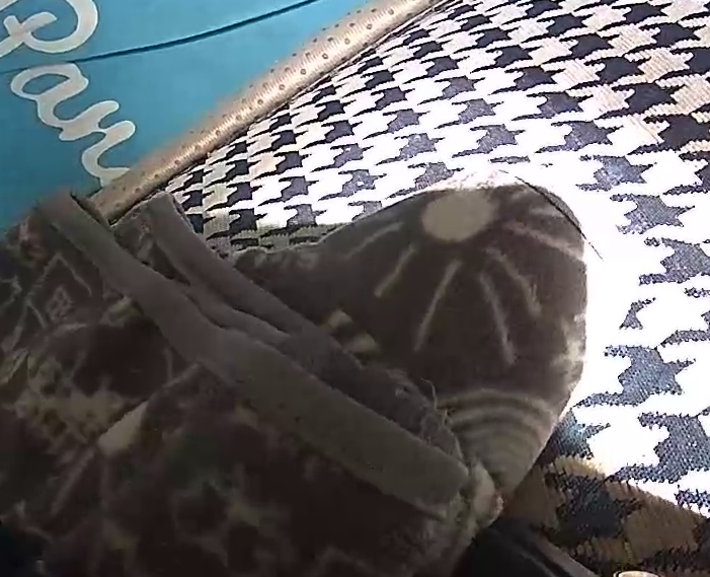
Kindly provide the distance between the spot at (273, 191) and the spot at (611, 305). (Unit: mm) Approximately 161 millimetres.
Kindly provide the distance between the spot at (219, 200) and the spot at (407, 168). (Unit: mm) Approximately 97 millimetres.
Kindly provide the distance between the spot at (683, 109) and the spot at (698, 357). (Unit: mm) Approximately 90 millimetres.
